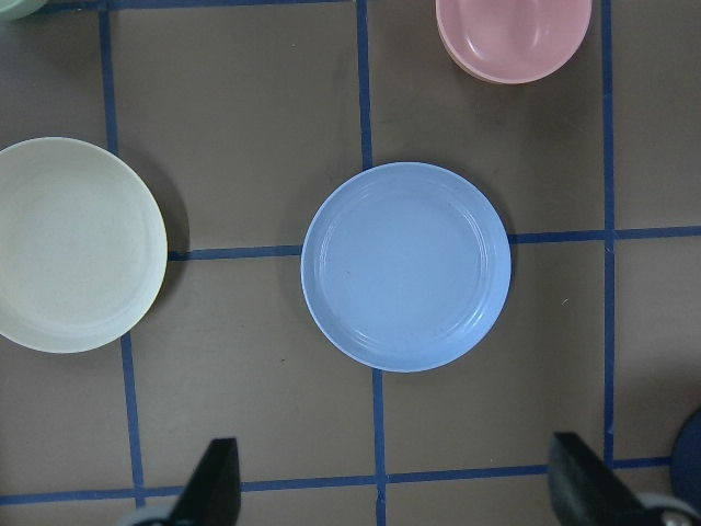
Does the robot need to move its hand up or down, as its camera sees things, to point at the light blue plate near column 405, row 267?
Up
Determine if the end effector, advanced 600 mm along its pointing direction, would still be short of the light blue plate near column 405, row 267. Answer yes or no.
No
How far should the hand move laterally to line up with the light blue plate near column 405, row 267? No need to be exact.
39 mm right
